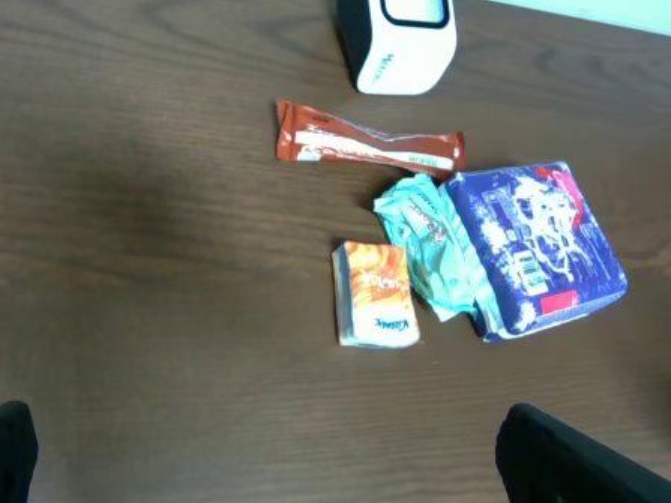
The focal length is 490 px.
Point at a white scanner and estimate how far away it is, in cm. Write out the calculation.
Location: (394, 18)
Edges: (341, 40), (455, 40)
Size in pixels = 455 - 341 = 114 px
Physical size ≈ 10.2 cm
Distance = focal length × physical size / size in pixels = 490 × 10.2 / 114 = 43.8 cm
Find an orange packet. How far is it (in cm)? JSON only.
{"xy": [320, 137], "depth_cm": 39.4}
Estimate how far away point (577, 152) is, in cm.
51.5
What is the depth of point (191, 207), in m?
0.363
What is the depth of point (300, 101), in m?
0.432
